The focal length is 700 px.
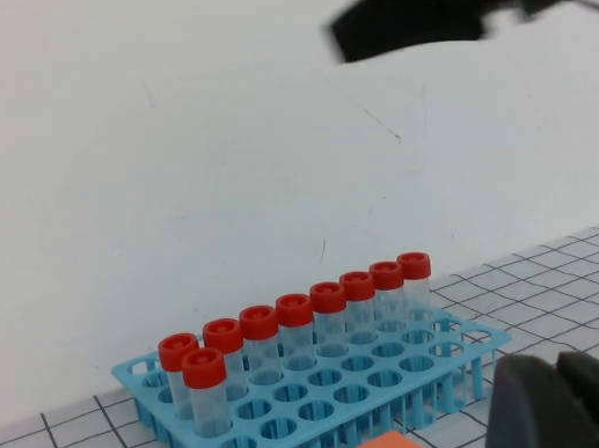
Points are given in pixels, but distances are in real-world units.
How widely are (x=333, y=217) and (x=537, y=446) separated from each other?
2.323 feet

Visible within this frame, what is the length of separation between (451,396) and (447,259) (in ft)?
1.13

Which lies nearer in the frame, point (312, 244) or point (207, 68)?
point (207, 68)

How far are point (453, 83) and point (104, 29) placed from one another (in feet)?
1.38

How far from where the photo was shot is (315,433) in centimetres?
48.3

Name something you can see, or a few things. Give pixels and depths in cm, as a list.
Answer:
- rack [367, 404]: 51.1 cm

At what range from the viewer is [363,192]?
2.655ft

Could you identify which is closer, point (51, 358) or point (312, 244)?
point (51, 358)

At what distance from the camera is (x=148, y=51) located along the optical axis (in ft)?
2.12

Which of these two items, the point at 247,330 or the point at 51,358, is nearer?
the point at 247,330

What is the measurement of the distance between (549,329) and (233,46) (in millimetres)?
423

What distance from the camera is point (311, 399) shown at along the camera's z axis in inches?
20.58

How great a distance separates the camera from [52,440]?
0.60m

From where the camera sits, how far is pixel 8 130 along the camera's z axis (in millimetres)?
596

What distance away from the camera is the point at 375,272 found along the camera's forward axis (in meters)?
0.61

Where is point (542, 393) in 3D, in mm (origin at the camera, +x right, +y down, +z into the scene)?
(33, 23, 98)

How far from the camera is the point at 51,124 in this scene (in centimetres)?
61.3

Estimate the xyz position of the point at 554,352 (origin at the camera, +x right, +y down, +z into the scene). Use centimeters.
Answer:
(23.7, 12.0, 67.0)
